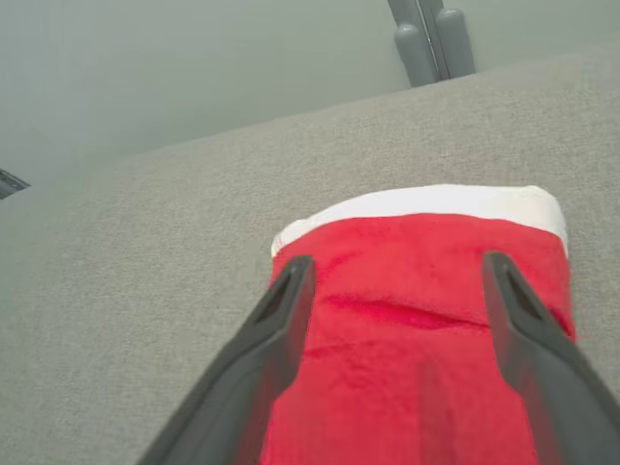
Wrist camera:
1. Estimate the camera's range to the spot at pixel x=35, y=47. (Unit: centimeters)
67.6 cm
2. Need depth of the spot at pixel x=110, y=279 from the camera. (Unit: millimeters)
388 mm
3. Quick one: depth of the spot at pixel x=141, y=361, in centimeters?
31.7 cm
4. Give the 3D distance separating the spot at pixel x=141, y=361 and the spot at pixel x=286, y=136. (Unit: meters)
0.213 m
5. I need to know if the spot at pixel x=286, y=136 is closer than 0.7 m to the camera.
yes
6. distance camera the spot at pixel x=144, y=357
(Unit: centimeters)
31.8 cm
